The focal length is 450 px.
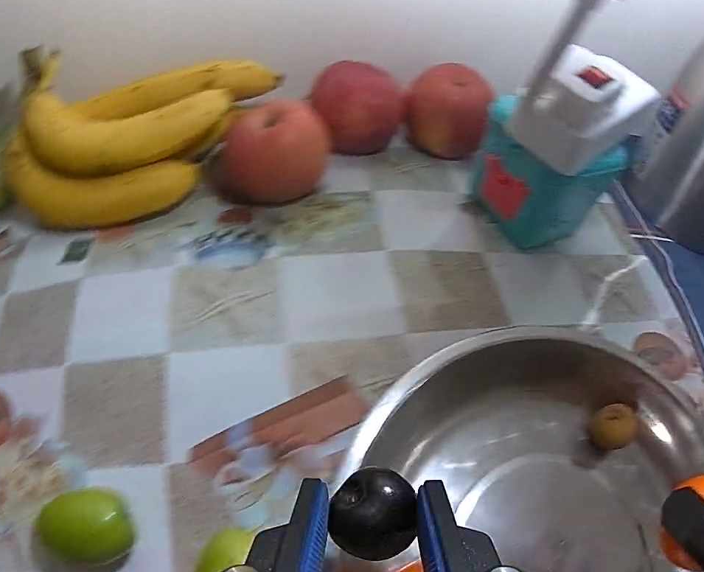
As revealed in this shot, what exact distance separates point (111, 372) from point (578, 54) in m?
0.31

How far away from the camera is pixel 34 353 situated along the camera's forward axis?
230 millimetres

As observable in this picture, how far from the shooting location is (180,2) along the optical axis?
314 mm

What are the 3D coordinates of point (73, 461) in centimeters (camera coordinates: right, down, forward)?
(-15.1, 8.6, 19.6)

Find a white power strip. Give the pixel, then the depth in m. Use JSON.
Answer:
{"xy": [574, 118], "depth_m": 0.204}

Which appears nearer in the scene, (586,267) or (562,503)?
(562,503)

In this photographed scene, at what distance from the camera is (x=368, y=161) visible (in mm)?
355

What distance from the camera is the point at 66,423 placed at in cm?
20.7

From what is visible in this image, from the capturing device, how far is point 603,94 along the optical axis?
19.1cm

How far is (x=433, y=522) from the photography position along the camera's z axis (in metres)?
0.09

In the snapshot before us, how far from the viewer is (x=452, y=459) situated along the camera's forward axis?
8.32 inches

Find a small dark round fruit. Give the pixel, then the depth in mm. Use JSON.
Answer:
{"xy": [371, 515], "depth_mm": 106}

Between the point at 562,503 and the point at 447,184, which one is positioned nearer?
the point at 562,503

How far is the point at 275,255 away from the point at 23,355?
177 mm

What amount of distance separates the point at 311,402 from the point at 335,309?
0.193 ft

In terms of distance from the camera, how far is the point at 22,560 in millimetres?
158

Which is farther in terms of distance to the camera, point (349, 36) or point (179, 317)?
point (349, 36)

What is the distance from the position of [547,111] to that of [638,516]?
9.05 inches

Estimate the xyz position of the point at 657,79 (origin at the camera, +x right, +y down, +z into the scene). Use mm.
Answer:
(344, -263, 403)

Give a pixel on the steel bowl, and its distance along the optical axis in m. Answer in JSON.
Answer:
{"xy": [514, 348], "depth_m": 0.222}
